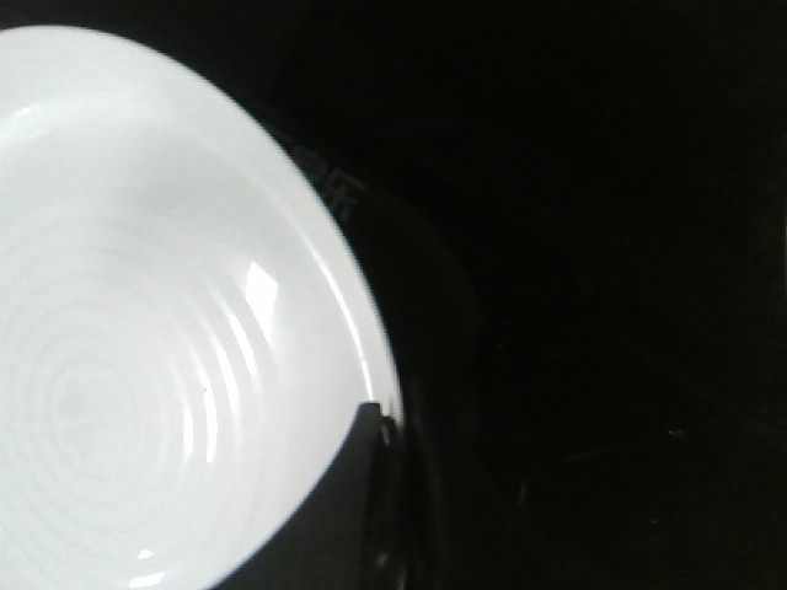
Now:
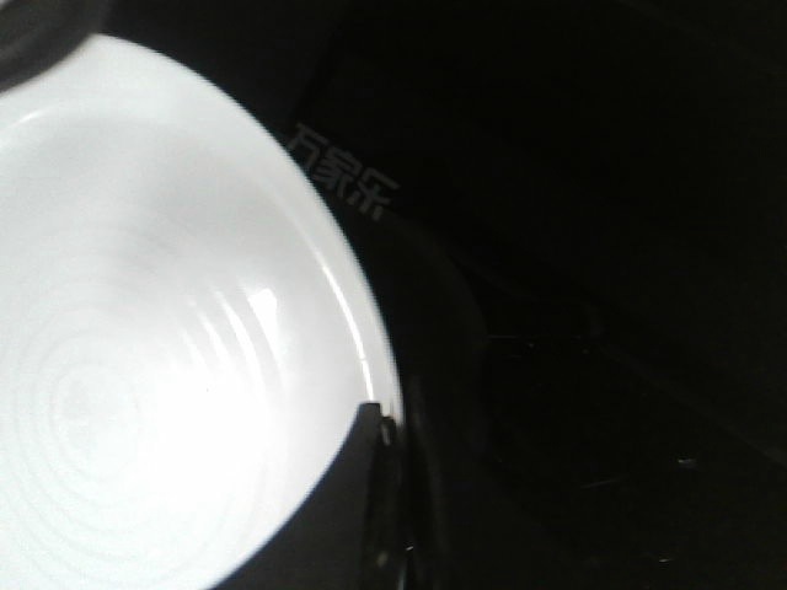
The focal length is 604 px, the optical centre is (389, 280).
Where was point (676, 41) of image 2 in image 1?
[652, 37]
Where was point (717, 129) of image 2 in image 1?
[691, 130]
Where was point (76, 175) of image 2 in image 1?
[20, 189]
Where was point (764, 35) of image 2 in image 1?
[742, 31]
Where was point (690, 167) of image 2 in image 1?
[663, 170]
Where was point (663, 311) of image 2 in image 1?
[632, 317]
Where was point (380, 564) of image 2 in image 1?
on the gripper
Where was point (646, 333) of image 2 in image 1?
[615, 339]
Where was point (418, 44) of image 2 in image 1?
[386, 37]
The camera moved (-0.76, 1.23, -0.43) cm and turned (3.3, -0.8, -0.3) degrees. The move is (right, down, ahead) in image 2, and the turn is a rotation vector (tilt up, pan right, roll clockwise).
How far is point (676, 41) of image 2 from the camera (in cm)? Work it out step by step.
In image 1: (652, 37)
Lens distortion: small
With the camera's turn undone = (652, 37) rotated by (-3.3, 0.8, 0.3) degrees = (658, 77)
Shift in y = 77 − 41 = 36 px
Pixels from centre = 77 − 280 = -203 px
Depth = (focal length × move down − pixels from centre × move ahead) ÷ shift = (604 × 1.23 − (-203) × (-0.43)) ÷ 36 = (742.92 − 87.29) ÷ 36 = 655.63 ÷ 36 = 18.2 cm
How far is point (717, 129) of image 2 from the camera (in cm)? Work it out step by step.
In image 1: (691, 130)
Lens distortion: small
With the camera's turn undone = (691, 130) rotated by (-3.3, 0.8, 0.3) degrees = (698, 167)
Shift in y = 167 − 129 = 38 px
Pixels from centre = 167 − 280 = -113 px
Depth = (focal length × move down − pixels from centre × move ahead) ÷ shift = (604 × 1.23 − (-113) × (-0.43)) ÷ 38 = (742.92 − 48.59) ÷ 38 = 694.33 ÷ 38 = 18.3 cm
